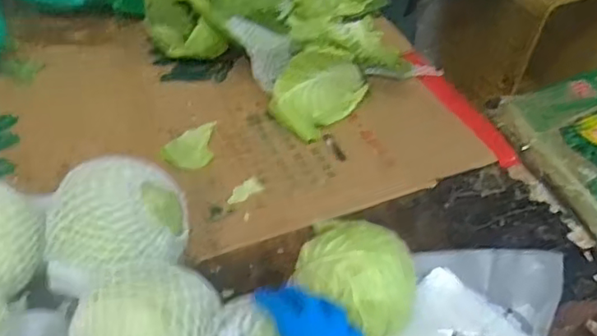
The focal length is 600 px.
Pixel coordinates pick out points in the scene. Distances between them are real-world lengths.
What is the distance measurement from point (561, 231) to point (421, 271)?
0.221 metres

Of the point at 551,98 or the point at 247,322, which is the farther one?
the point at 551,98

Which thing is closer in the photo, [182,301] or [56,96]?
[182,301]

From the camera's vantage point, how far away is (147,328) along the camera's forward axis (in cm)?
54.1

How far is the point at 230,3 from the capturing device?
95.6 cm

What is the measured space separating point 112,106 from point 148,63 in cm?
11.3

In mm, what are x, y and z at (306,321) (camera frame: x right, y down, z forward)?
(7, 135, 525)

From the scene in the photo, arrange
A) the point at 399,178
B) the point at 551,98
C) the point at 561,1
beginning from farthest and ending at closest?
the point at 561,1 > the point at 551,98 > the point at 399,178

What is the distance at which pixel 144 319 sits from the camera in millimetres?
542

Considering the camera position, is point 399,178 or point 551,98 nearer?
point 399,178

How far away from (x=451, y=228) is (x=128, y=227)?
42.5 cm

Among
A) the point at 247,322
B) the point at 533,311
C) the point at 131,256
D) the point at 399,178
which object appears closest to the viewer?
the point at 247,322

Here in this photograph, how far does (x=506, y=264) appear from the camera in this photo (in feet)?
2.371

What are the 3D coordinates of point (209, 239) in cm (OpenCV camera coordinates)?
(-11.5, 9.2, 76.8)

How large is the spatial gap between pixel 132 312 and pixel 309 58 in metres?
0.485

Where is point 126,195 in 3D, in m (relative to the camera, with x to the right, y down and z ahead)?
(-0.177, 0.029, 0.611)

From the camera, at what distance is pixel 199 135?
83.9 centimetres

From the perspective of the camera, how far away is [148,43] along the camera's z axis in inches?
40.32

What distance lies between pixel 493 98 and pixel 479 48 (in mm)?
1039

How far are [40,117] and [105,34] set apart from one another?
209mm

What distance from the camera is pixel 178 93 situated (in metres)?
0.961

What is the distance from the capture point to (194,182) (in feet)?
2.675

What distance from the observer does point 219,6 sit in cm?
94.9
